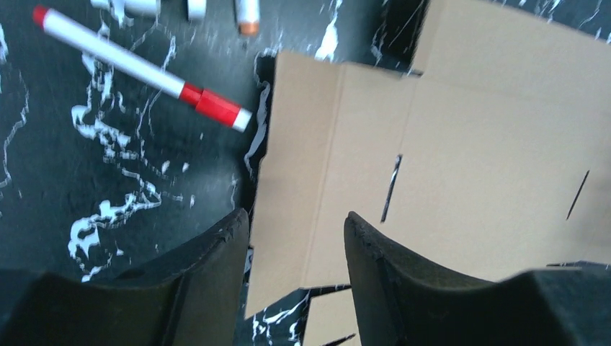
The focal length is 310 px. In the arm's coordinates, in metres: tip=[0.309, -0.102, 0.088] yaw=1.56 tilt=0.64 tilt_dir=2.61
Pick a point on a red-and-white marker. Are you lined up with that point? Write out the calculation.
Red-and-white marker: pixel (140, 66)
Spot straight below the gripper: (259, 169)
Offset right in the picture ≈ -0.064 m
Offset up in the picture ≈ 0.066 m
Picture right, in the arm's axes = (cos(yaw), sin(yaw)) = (cos(1.56), sin(1.56)) = (0.011, 1.000)
Picture up, in the arm's axes = (-sin(yaw), cos(yaw)) = (-1.000, 0.011)
Move = offset right * picture right + offset up * picture up = -0.064 * (0.011, 1.000) + 0.066 * (-1.000, 0.011) = (-0.067, -0.063) m
Goal = tip + move = (0.309, -0.102) + (-0.067, -0.063) = (0.242, -0.165) m
Distance to move = sqrt((-0.067)^2 + (-0.063)^2) = 0.092 m
Lined up (within 0.02 m)? 0.092 >= 0.02, so no
